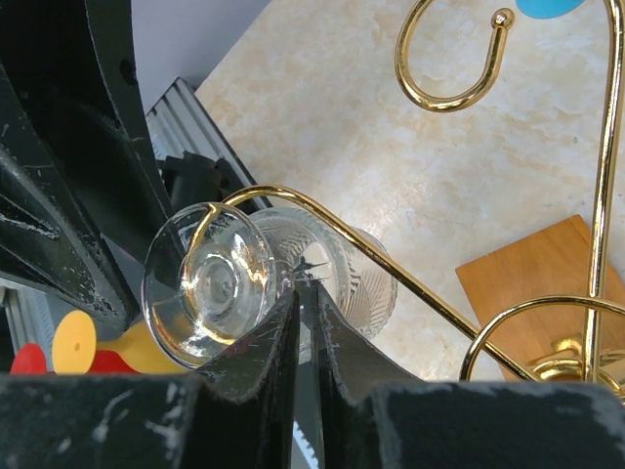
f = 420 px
farther object (the surface at (x=448, y=42) | the surface at (x=207, y=112)) = surface at (x=207, y=112)
farther target (the surface at (x=470, y=46), the surface at (x=191, y=328)) = surface at (x=470, y=46)
the surface at (x=568, y=413)/the surface at (x=254, y=101) farther from lens = surface at (x=254, y=101)
depth of the surface at (x=490, y=235) (cm) = 42.5
line length the surface at (x=191, y=328) to the surface at (x=490, y=235) (cm) = 36.3
